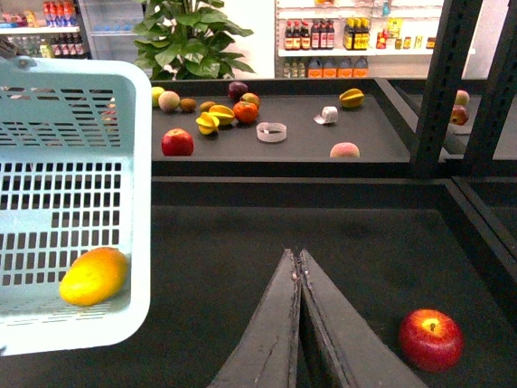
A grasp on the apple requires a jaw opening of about 8.3 cm.
